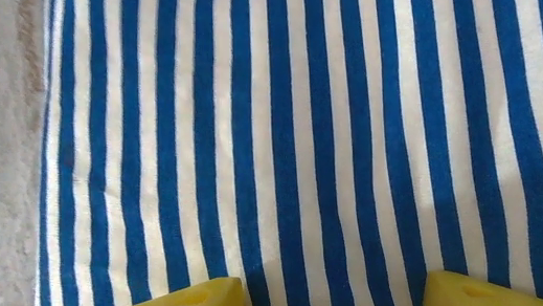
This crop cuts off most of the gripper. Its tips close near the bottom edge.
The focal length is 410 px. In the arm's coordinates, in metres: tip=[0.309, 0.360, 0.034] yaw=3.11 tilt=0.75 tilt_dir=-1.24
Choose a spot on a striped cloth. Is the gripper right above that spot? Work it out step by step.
Striped cloth: pixel (325, 96)
Going straight down, the gripper lands at: (335, 294)
Error right in the picture ≈ 0.002 m
Error up in the picture ≈ 0.044 m
Picture right, in the arm's axes = (cos(yaw), sin(yaw)) = (cos(3.11), sin(3.11)) = (-1.000, 0.032)
Picture up, in the arm's axes = (-sin(yaw), cos(yaw)) = (-0.032, -1.000)
Move = error right × picture right + error up × picture up = 0.002 × (-1.000, 0.032) + 0.044 × (-0.032, -1.000) = (-0.003, -0.044) m
Goal = tip + move = (0.309, 0.360) + (-0.003, -0.044) = (0.306, 0.316) m
Distance to move = √((-0.003)² + (-0.044)²) = 0.044 m
Lined up (within 0.02 m)? 0.044 ≥ 0.02, so no
